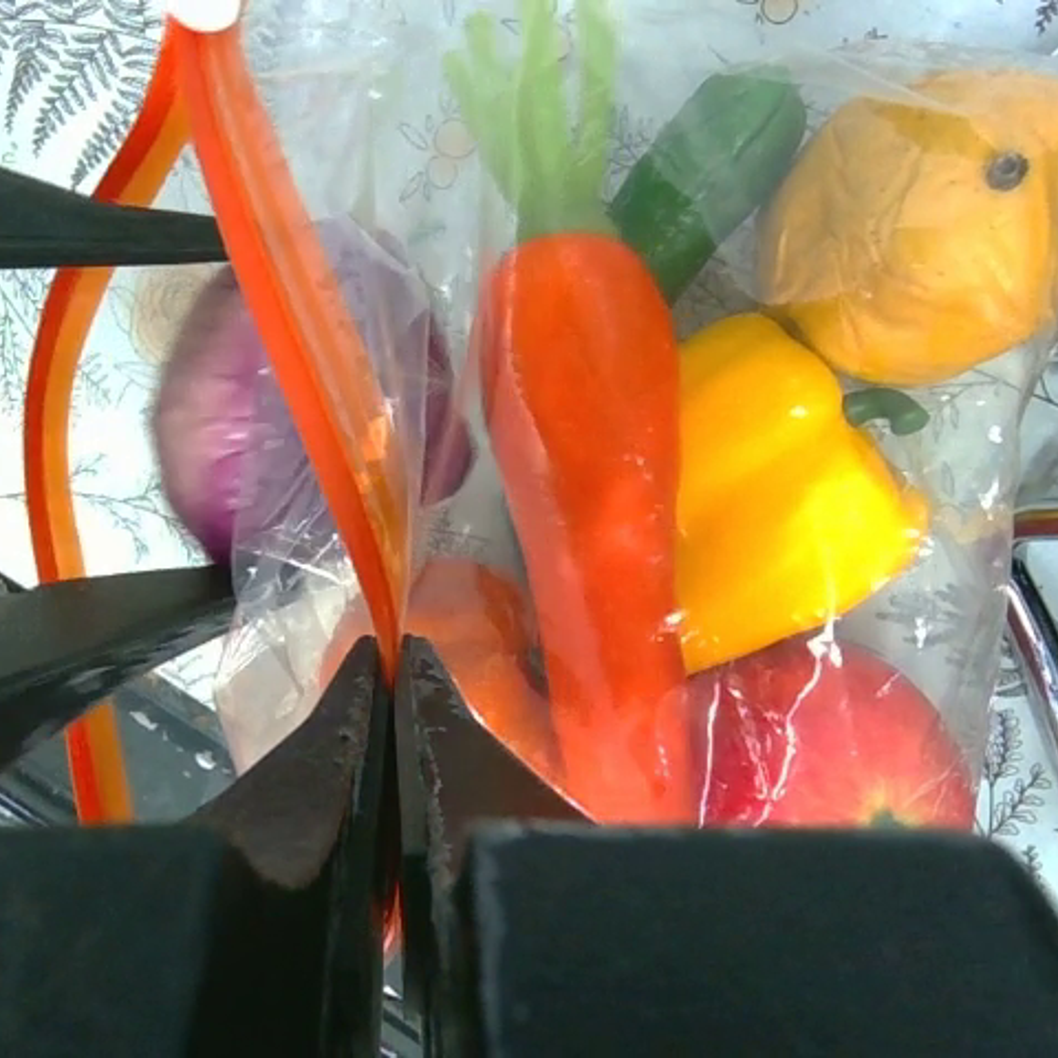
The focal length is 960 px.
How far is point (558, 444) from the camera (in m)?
0.189
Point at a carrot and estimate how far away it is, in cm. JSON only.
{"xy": [574, 329], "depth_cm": 18.6}
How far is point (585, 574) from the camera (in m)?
0.190
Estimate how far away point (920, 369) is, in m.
0.186
